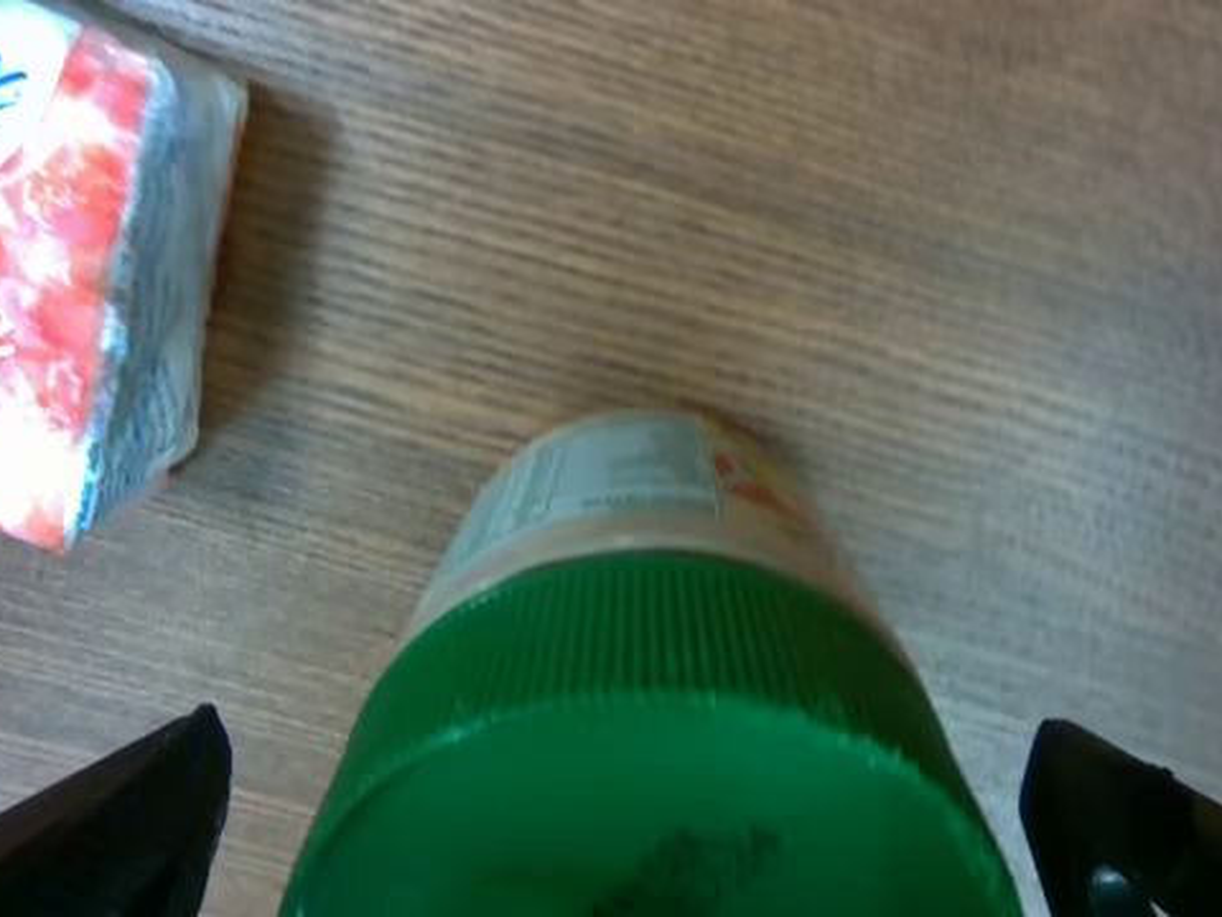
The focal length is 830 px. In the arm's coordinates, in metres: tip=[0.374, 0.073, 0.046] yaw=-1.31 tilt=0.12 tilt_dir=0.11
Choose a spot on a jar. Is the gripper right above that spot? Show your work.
Jar: at (673, 689)
Where the gripper would land: (621, 553)
Gap right in the picture ≈ 0.003 m
Gap up in the picture ≈ 0.024 m (measured parallel to the ground, though from here the point appears below the landing spot)
Picture right, in the arm's axes = (cos(yaw), sin(yaw)) = (cos(-1.31), sin(-1.31)) = (0.258, -0.966)
Picture up, in the arm's axes = (-sin(yaw), cos(yaw)) = (0.966, 0.258)
Move = gap right × picture right + gap up × picture up = 0.003 × (0.258, -0.966) + 0.024 × (0.966, 0.258) = (0.024, 0.003) m
Goal = tip + move = (0.374, 0.073) + (0.024, 0.003) = (0.398, 0.076) m
Length of the move = √(0.024² + 0.003²) = 0.024 m
Lined up (within 0.02 m)? 0.024 ≥ 0.02, so no
